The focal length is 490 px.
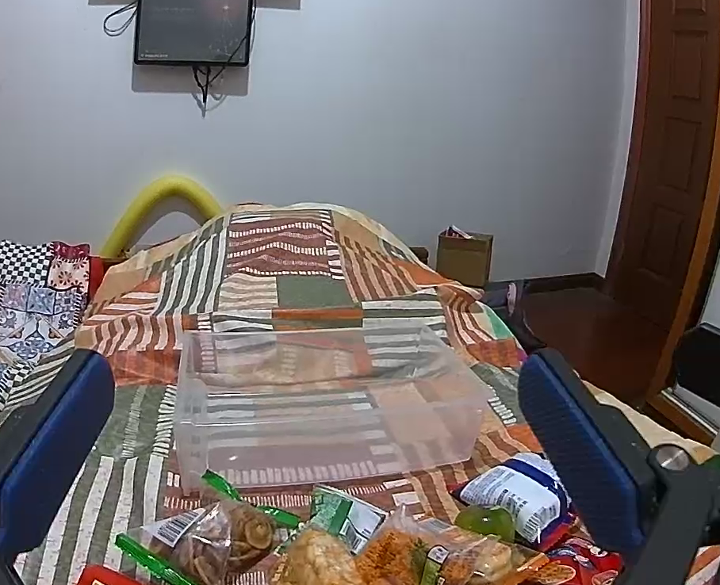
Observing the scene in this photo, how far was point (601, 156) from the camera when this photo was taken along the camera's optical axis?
2214 millimetres

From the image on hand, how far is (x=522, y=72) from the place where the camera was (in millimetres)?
1887

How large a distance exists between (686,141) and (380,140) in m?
1.433

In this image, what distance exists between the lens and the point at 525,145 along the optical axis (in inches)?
80.22

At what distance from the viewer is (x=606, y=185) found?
7.546 feet

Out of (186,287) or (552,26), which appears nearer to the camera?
(186,287)

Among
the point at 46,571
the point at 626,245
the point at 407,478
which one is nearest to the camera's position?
the point at 46,571

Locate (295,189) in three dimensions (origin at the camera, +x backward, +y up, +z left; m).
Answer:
(-1.787, 0.383, 0.241)

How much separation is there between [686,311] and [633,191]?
1.113 metres

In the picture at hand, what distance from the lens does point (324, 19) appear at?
1.552 meters

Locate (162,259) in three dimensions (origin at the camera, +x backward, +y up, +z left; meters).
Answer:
(-0.963, 0.061, 0.413)

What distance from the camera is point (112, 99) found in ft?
4.698

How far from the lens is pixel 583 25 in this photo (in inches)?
74.51

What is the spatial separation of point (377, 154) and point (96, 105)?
1073mm

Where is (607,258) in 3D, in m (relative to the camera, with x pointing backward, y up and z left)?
(-2.428, 0.139, -1.353)

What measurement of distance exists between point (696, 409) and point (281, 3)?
197.6 centimetres

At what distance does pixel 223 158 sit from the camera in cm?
165.2

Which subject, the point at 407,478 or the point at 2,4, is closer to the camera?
the point at 407,478

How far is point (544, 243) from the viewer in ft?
7.544

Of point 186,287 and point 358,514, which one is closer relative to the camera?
point 358,514

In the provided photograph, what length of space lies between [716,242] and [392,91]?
1286 millimetres

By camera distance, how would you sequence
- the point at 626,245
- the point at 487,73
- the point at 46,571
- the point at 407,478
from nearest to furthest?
the point at 46,571
the point at 407,478
the point at 487,73
the point at 626,245

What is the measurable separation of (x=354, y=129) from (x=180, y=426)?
5.265 feet
